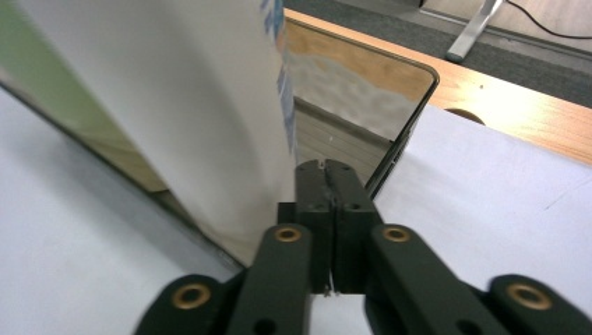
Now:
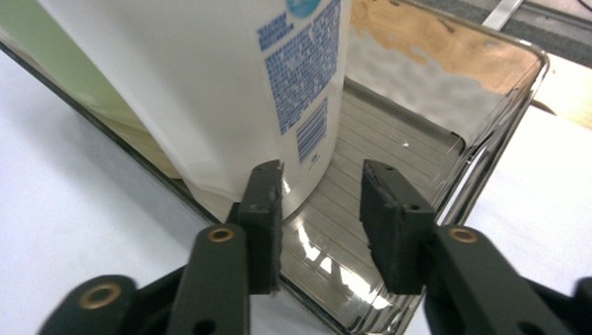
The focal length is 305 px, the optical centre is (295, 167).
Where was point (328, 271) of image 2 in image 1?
hidden
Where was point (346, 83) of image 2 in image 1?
[299, 103]
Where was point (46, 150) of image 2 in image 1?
[38, 174]
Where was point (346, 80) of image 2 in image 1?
[299, 100]
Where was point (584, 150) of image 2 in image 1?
[500, 149]
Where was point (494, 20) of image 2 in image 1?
[461, 44]
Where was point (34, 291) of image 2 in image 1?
[24, 296]
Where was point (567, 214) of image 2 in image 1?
[485, 203]
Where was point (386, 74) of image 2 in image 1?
[331, 95]
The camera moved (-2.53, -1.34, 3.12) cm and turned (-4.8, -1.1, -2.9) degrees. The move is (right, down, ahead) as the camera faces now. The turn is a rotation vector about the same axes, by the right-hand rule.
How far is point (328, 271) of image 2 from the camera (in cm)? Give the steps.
Match in image 1: hidden, so can't triangulate
Depth ≈ 16.8 cm
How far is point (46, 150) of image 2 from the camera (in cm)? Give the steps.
Match in image 1: (38, 174)
Lens distortion: small
Without the rotation = (38, 174) rotated by (4.8, 1.1, 2.9) degrees = (48, 136)
Parallax in y = 136 − 150 = -14 px
Pixels from centre = 136 − 167 = -31 px
Depth = (focal length × move down − pixels from centre × move ahead) / parallax = (305 × (-1.34) − (-31) × 3.12) / (-14) = (-408.7 − (-96.72)) / (-14) = -311.98 / (-14) = 22.3 cm
